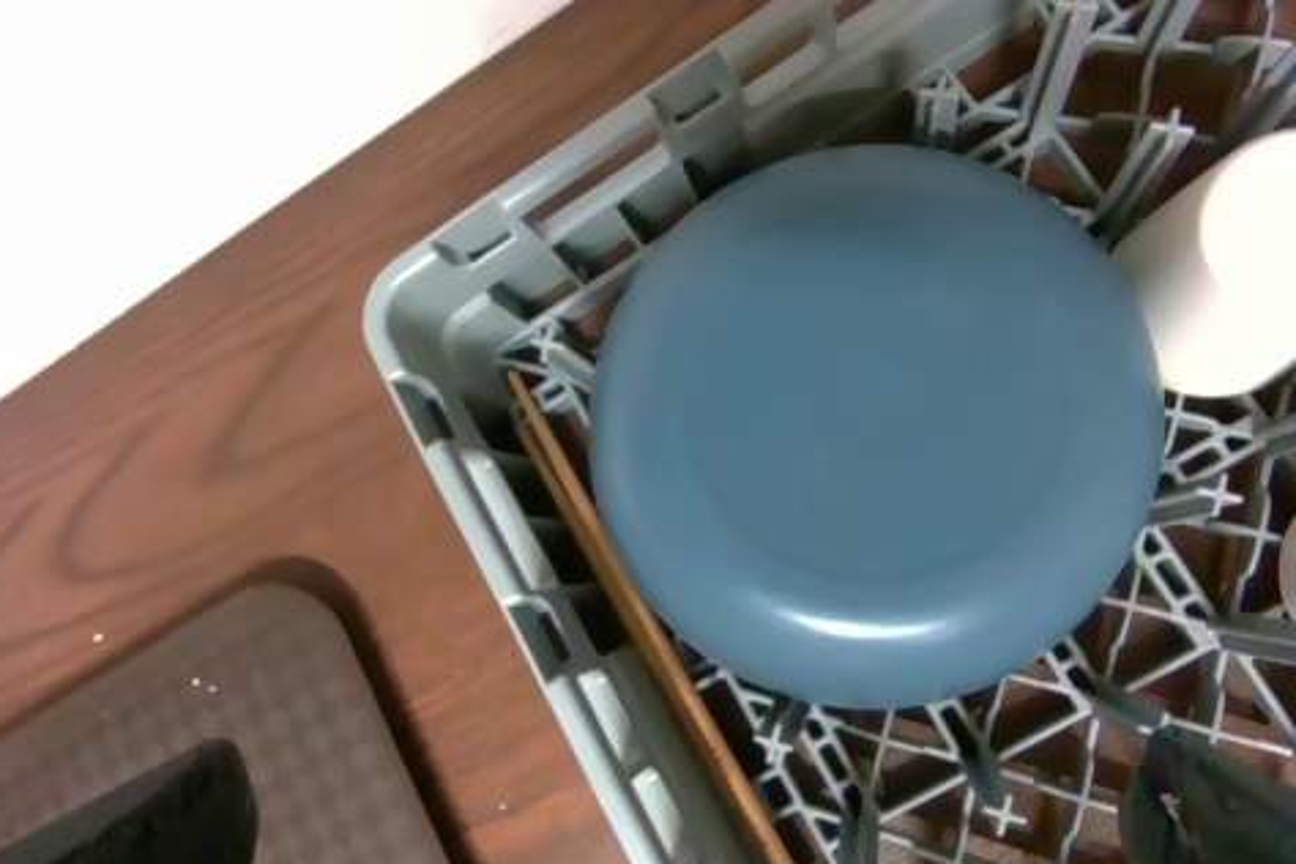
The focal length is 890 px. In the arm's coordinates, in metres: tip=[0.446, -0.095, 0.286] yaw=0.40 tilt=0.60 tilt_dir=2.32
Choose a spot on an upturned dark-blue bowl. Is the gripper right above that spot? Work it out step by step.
Upturned dark-blue bowl: at (873, 411)
Spot straight below the gripper: (815, 676)
Gap right in the picture ≈ 0.020 m
Gap up in the picture ≈ 0.082 m
Picture right, in the arm's axes = (cos(yaw), sin(yaw)) = (cos(0.40), sin(0.40)) = (0.921, 0.389)
Picture up, in the arm's axes = (-sin(yaw), cos(yaw)) = (-0.389, 0.921)
Move = gap right * picture right + gap up * picture up = 0.020 * (0.921, 0.389) + 0.082 * (-0.389, 0.921) = (-0.013, 0.083) m
Goal = tip + move = (0.446, -0.095) + (-0.013, 0.083) = (0.433, -0.012) m
Length of the move = sqrt((-0.013)^2 + 0.083^2) = 0.084 m
Lined up (within 0.02 m)? 0.084 >= 0.02, so no
